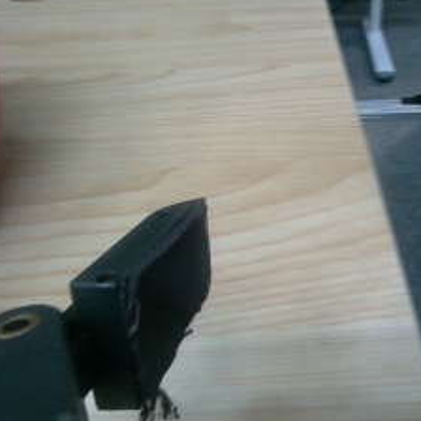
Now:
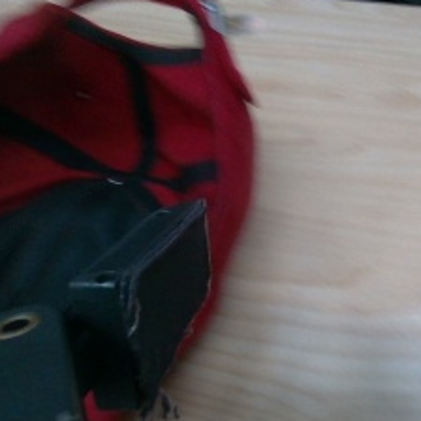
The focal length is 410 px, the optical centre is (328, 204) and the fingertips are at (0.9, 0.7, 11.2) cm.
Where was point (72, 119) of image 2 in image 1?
out of view
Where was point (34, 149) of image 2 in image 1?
out of view
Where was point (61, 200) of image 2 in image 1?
out of view
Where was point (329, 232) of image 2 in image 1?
[130, 145]
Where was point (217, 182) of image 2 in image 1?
out of view
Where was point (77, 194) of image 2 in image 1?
out of view
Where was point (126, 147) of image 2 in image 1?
out of view
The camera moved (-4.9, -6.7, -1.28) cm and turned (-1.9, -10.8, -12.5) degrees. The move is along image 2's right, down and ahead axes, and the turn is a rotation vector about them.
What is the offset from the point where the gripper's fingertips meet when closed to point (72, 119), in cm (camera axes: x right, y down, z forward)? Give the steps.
Same point in image 1: out of view, so can't triangulate
Depth ≈ 23.9 cm
Right of the camera ≈ -15.1 cm
Down from the camera ≈ -5.0 cm
Offset = (right, down, depth) − fingertips = (-15.1, -5.0, 23.9) − (0.9, 0.7, 11.2) = (-16.0, -5.7, 12.7) cm
Between the fingers? no
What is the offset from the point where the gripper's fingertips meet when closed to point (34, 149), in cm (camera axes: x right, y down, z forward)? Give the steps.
Same point in image 1: out of view, so can't triangulate
Depth ≈ 23.6 cm
Right of the camera ≈ -17.1 cm
Down from the camera ≈ -3.2 cm
Offset = (right, down, depth) − fingertips = (-17.1, -3.2, 23.6) − (0.9, 0.7, 11.2) = (-18.0, -3.9, 12.4) cm
Between the fingers? no
